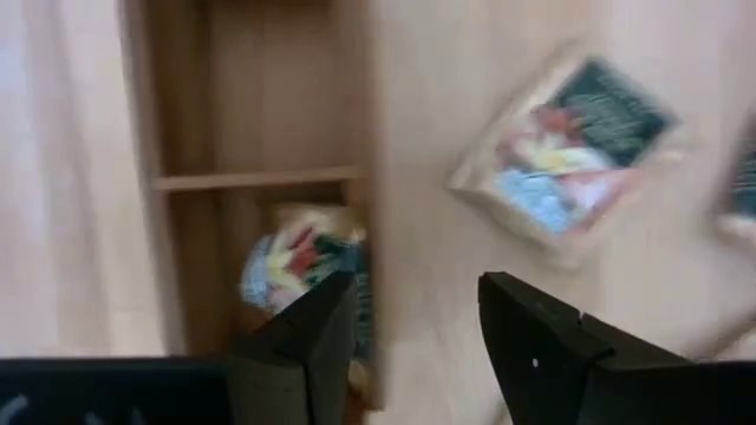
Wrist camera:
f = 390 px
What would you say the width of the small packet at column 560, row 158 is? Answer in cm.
7.7
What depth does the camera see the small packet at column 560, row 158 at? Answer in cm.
15.6
